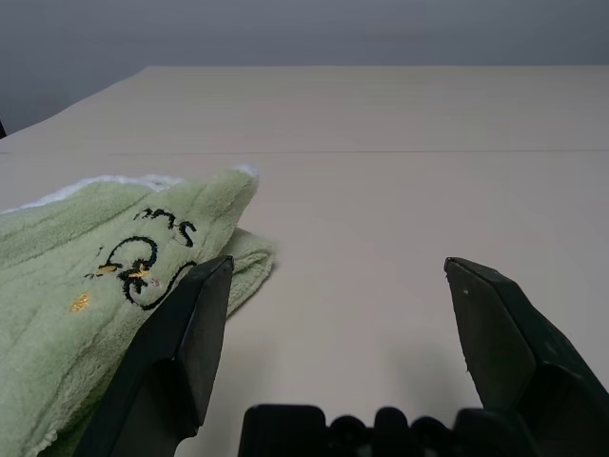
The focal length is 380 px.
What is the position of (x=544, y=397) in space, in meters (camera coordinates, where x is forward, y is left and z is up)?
(0.075, -0.048, -0.032)

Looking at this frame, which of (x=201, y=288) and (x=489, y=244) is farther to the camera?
(x=489, y=244)

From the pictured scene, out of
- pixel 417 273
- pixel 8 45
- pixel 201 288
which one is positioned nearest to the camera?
pixel 201 288

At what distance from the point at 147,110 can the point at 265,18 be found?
1.335ft

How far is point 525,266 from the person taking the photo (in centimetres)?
22.5

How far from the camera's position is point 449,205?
0.953ft

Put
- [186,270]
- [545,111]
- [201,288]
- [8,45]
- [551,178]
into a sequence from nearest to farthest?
[201,288] < [186,270] < [551,178] < [545,111] < [8,45]

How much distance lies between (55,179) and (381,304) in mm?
303

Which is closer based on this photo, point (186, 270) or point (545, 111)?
point (186, 270)

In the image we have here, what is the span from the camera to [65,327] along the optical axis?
0.389ft

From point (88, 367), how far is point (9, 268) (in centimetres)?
6.2

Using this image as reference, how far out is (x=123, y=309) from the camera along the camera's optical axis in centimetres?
12.5

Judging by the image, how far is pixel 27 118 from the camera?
3.211 feet

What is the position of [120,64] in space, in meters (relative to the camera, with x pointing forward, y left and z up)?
(0.859, 0.431, 0.398)

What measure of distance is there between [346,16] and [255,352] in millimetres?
797

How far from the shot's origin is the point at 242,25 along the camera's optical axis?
792 mm

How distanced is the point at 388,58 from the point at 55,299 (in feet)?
2.764

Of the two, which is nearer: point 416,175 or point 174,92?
point 416,175

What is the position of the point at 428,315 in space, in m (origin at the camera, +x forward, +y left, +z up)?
(0.191, -0.062, -0.041)

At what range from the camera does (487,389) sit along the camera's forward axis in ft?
0.300

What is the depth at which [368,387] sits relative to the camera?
0.511 feet

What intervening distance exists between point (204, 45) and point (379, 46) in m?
0.383

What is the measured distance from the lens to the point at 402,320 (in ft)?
0.617
